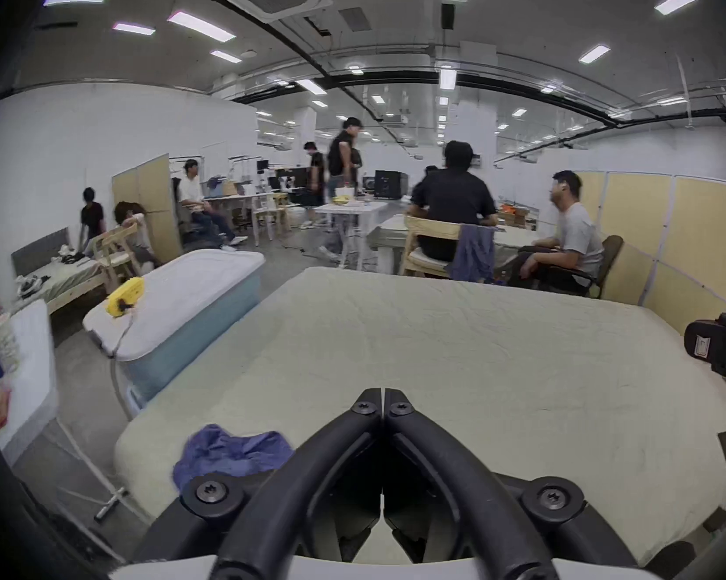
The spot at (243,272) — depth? About 74.1 cm from the camera.
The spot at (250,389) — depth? About 51.9 cm from the camera.
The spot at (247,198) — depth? About 313.2 cm from the camera.
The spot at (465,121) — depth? About 507.0 cm from the camera.
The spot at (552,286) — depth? About 126.6 cm from the camera.
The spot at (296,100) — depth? About 601.2 cm from the camera.
